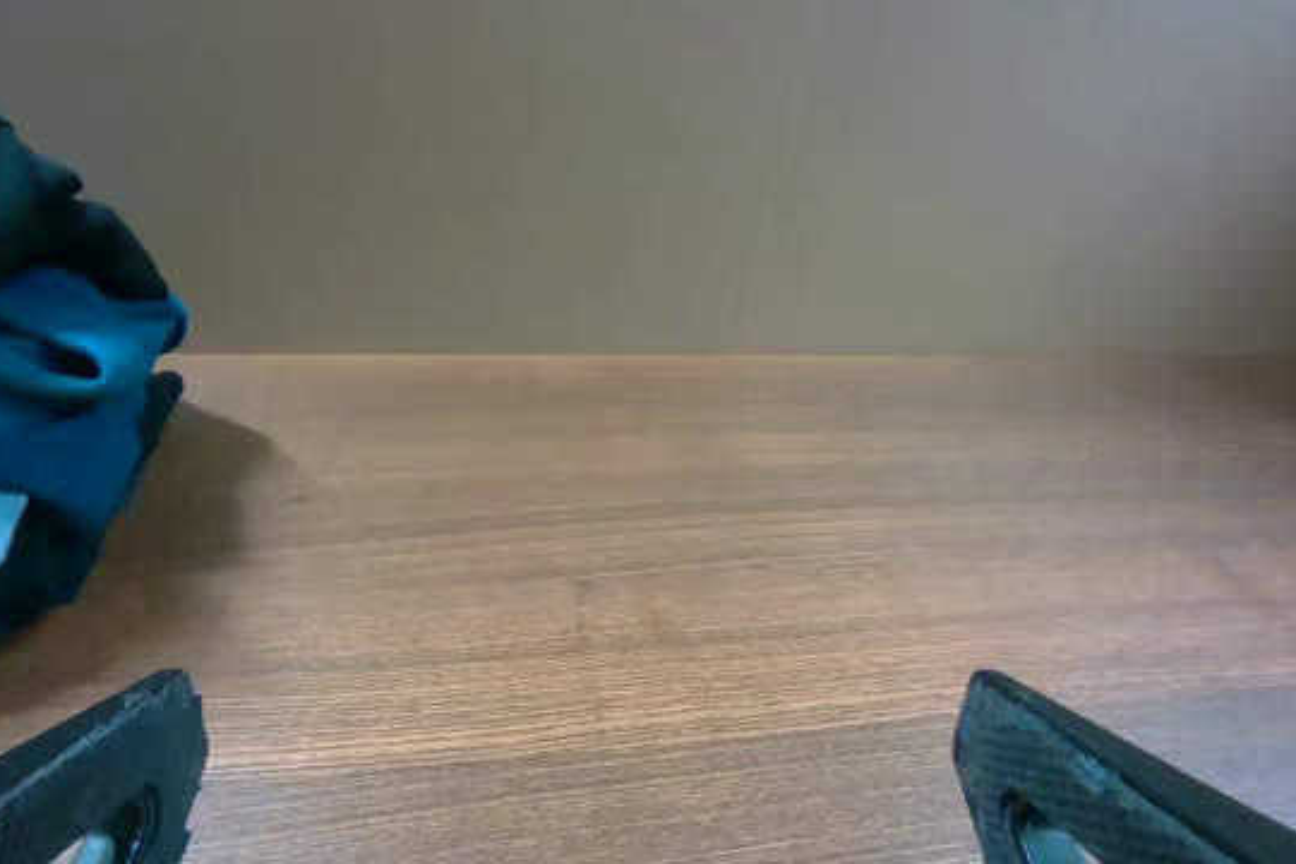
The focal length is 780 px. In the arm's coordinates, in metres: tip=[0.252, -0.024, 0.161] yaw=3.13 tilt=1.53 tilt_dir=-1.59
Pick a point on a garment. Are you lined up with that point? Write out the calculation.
Garment: at (1, 411)
Spot straight below the gripper: below the picture
Offset right in the picture ≈ -0.222 m
Offset up in the picture ≈ 0.199 m
Picture right, in the arm's axes = (cos(yaw), sin(yaw)) = (cos(3.13), sin(3.13)) = (-1.000, 0.012)
Picture up, in the arm's axes = (-sin(yaw), cos(yaw)) = (-0.012, -1.000)
Move = offset right × picture right + offset up × picture up = -0.222 × (-1.000, 0.012) + 0.199 × (-0.012, -1.000) = (0.220, -0.202) m
New position = tip + move = (0.252, -0.024) + (0.220, -0.202) = (0.472, -0.226) m
Distance to move = √(0.220² + (-0.202)²) = 0.299 m
Lined up (within 0.02 m)? 0.299 ≥ 0.02, so no
